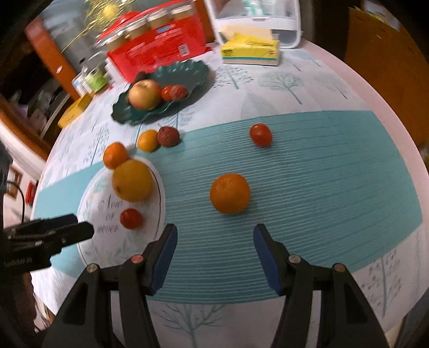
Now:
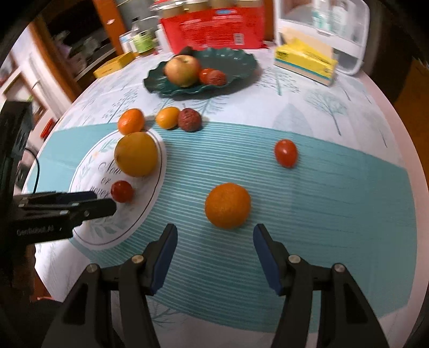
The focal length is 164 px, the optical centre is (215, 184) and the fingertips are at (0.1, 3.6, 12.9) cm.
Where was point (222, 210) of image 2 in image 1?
[227, 197]
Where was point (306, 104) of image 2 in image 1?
[263, 88]
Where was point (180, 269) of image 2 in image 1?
[202, 265]
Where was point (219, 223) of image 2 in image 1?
[229, 210]
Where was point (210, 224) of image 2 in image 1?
[220, 215]
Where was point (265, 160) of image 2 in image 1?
[245, 147]
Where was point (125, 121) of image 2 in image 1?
[110, 156]
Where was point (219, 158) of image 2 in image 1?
[207, 159]
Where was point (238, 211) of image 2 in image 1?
[241, 194]
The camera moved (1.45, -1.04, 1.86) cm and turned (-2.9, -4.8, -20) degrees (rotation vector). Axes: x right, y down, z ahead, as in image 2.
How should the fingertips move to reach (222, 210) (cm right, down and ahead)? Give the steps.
Same point in image 1: (227, 197)
Lens distortion: small
Without the rotation = (227, 197) rotated by (2.9, 4.8, 20) degrees = (237, 195)
Shift in x = 237 − 222 = 15 px
Pixels from centre = 237 − 215 = 22 px
Depth = (focal length × move right − pixels from centre × move ahead) / shift = (164 × 1.45 − 22 × 1.86) / 15 = (237.8 − 40.92) / 15 = 196.88 / 15 = 13.1 cm
Right of the camera = (x − centre x) × depth / focal length = (222 − 215) × 13.1 / 164 = 0.6 cm
Down from the camera = (y − centre y) × depth / focal length = (210 − 184) × 13.1 / 164 = 2.1 cm
From the fingertips = (right, down, depth) − fingertips = (0.6, 2.1, 13.1) − (0.1, 3.6, 12.9) = (0.5, -1.5, 0.2) cm
Would closing now pinch that exact spot? maybe
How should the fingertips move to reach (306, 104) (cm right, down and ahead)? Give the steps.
Same point in image 1: (263, 88)
Lens distortion: too large to triangulate
Depth by eye ≈ 21.5 cm
Right of the camera ≈ 15.0 cm
Down from the camera ≈ -13.1 cm
From the fingertips = (right, down, depth) − fingertips = (15.0, -13.1, 21.5) − (0.1, 3.6, 12.9) = (14.9, -16.7, 8.6) cm
Would closing now pinch that exact spot? no
